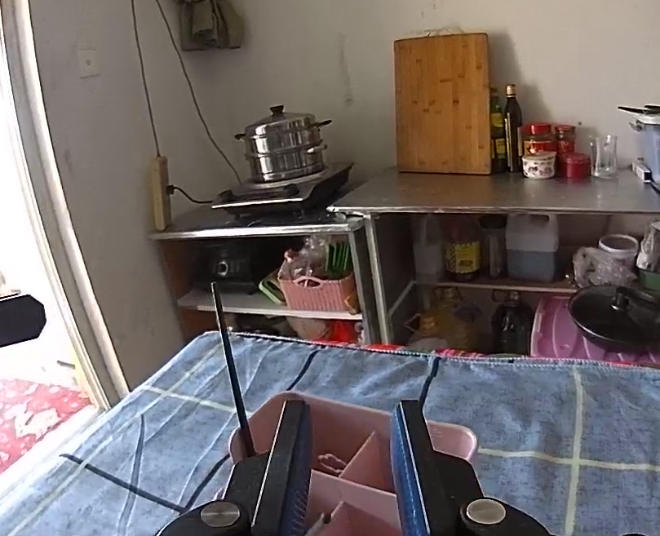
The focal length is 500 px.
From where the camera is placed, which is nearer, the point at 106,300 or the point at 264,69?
the point at 106,300

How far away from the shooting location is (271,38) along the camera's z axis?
1.677 meters

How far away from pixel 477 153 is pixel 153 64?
1089 millimetres

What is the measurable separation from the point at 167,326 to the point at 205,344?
100.9cm

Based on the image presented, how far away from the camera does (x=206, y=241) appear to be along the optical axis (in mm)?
1684

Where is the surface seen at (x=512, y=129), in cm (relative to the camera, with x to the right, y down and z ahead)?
(54.6, -42.3, 140.7)

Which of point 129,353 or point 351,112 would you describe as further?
point 351,112

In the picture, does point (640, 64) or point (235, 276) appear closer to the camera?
point (640, 64)

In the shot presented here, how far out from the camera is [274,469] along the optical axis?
0.093 m

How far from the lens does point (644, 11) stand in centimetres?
112.8

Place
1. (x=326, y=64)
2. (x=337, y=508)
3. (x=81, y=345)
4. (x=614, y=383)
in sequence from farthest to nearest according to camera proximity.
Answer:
(x=326, y=64), (x=81, y=345), (x=614, y=383), (x=337, y=508)

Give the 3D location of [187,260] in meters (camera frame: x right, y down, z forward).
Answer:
(-0.495, -0.028, 1.700)

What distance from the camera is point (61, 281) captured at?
54.12 inches

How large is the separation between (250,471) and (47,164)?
146.0cm

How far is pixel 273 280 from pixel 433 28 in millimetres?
945

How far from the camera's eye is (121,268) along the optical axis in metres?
1.481

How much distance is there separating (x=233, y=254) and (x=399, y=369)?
3.740 ft

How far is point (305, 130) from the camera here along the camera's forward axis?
4.791 feet

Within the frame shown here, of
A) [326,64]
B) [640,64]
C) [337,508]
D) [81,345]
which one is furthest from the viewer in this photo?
[326,64]

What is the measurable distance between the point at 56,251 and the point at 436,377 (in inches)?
49.04

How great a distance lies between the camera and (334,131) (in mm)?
1721

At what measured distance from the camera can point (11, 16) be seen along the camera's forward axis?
3.648 feet

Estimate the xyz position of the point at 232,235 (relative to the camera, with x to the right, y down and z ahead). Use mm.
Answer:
(-279, -94, 1414)
